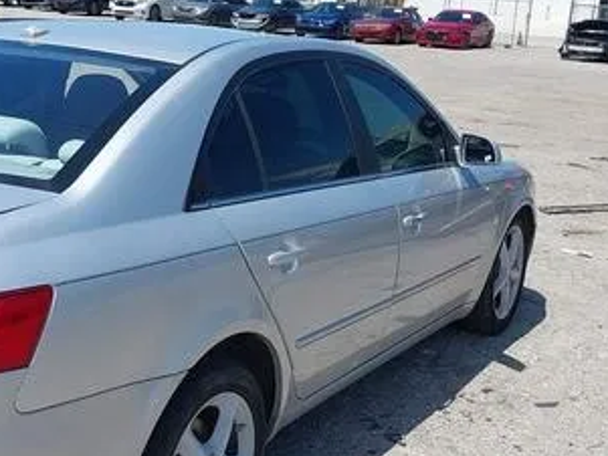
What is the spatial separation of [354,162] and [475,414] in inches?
56.8

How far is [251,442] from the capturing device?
3.45m

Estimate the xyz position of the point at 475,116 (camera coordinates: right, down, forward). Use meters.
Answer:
(2.81, -1.84, 17.98)

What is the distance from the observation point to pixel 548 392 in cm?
526

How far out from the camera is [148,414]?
2.84 meters

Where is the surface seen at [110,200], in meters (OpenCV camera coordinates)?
(-0.51, -0.07, 2.81)

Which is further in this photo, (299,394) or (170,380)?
(299,394)

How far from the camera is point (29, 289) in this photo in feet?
8.09

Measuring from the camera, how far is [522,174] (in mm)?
5815

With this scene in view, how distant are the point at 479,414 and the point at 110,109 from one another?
2.49 meters

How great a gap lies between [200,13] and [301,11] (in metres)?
5.58

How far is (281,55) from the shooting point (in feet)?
12.6

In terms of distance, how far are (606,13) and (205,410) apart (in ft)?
199

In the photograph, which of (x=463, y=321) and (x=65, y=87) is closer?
(x=65, y=87)

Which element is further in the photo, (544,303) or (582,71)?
(582,71)

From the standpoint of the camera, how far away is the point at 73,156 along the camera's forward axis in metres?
2.93

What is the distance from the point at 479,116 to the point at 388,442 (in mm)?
14066

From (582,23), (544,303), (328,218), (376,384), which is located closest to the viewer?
(328,218)

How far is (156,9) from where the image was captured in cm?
4009

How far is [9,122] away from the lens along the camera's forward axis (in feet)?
10.5

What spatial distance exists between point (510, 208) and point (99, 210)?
3295 millimetres

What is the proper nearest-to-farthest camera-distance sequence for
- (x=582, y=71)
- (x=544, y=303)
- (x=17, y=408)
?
(x=17, y=408) → (x=544, y=303) → (x=582, y=71)

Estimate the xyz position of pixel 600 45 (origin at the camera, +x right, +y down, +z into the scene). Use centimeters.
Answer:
(1060, -655, 3966)
